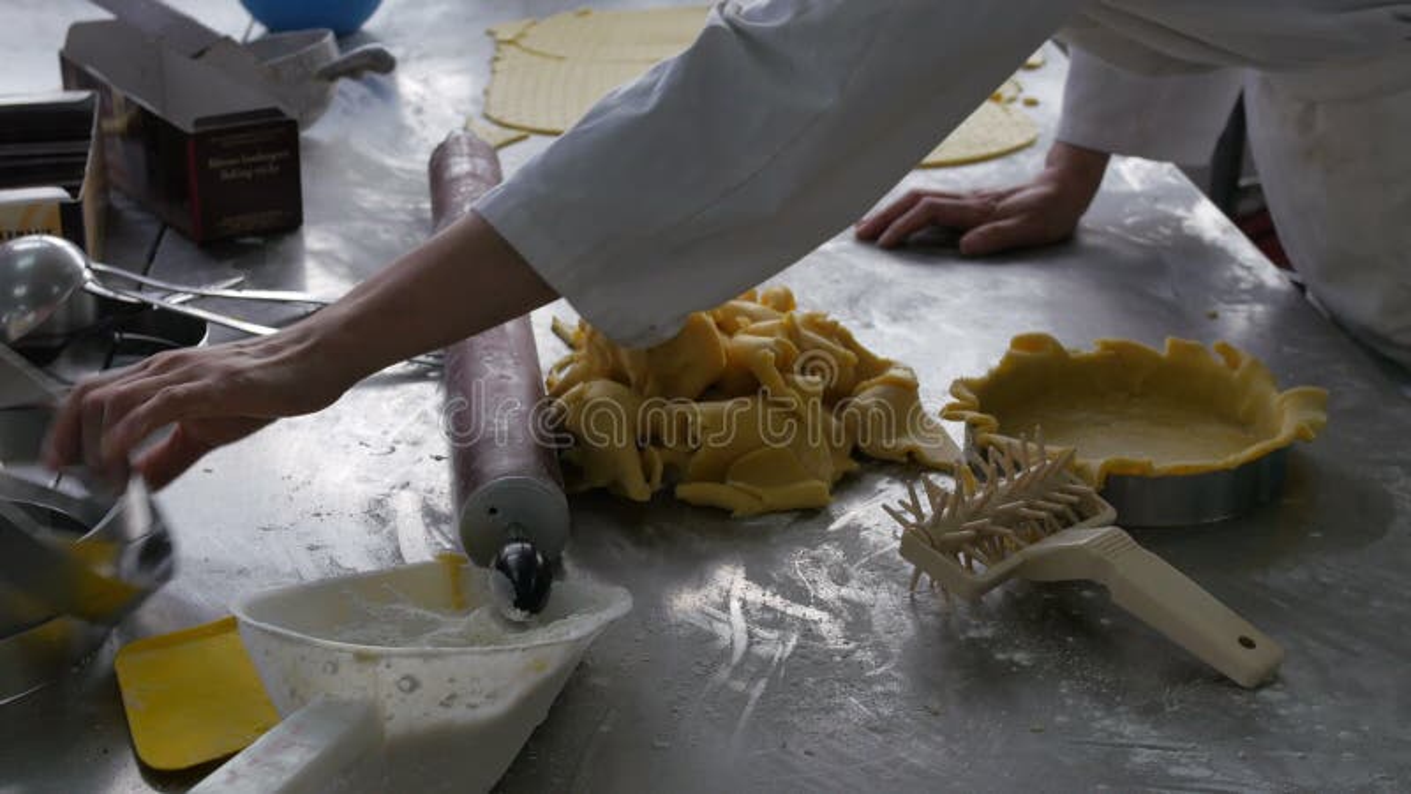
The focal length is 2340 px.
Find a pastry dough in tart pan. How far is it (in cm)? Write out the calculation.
Pixel: (1136, 404)
Opposite edges: (953, 394), (1323, 419)
Apparent span = sqrt((1323 - 953)**2 + (419 - 394)**2) = 371 px
True span ~ 24.7 cm
Distance from the camera = focal length * true span / apparent span = 2340 * 24.7 / 371 = 155.8 cm
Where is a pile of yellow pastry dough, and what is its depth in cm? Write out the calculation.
Pixel: (738, 408)
Opposite edges: (554, 408), (925, 411)
Apparent span = sqrt((925 - 554)**2 + (411 - 408)**2) = 371 px
True span ~ 23.8 cm
Distance from the camera = focal length * true span / apparent span = 2340 * 23.8 / 371 = 150.1 cm
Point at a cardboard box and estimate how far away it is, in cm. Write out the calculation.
Pixel: (187, 133)
Opposite edges: (69, 30), (295, 226)
Apparent span = sqrt((295 - 69)**2 + (226 - 30)**2) = 299 px
True span ~ 24.0 cm
Distance from the camera = focal length * true span / apparent span = 2340 * 24.0 / 299 = 187.8 cm
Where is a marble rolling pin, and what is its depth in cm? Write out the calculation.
Pixel: (498, 419)
Opposite edges: (455, 133), (526, 616)
Apparent span = sqrt((526 - 455)**2 + (616 - 133)**2) = 488 px
True span ~ 29.3 cm
Distance from the camera = focal length * true span / apparent span = 2340 * 29.3 / 488 = 140.5 cm
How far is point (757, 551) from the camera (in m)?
1.451
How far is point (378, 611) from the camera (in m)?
1.303
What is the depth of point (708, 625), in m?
1.379
